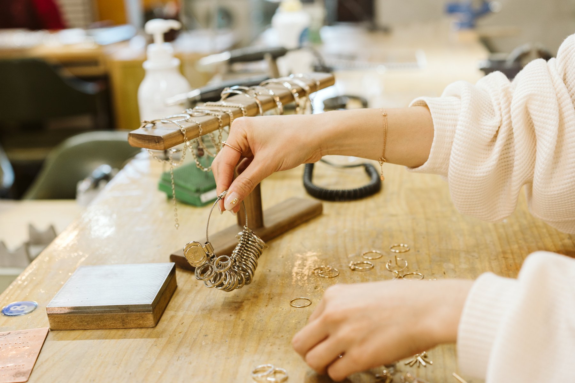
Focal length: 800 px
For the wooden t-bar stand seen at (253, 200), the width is 26cm.
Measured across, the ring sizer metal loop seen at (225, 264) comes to 8cm.
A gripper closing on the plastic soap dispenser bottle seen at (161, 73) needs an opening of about 7cm.
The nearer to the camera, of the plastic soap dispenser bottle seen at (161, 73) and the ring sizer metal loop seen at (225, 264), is the ring sizer metal loop.
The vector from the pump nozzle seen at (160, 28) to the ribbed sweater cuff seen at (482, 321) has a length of 80cm.
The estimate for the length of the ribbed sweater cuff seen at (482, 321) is 9cm.
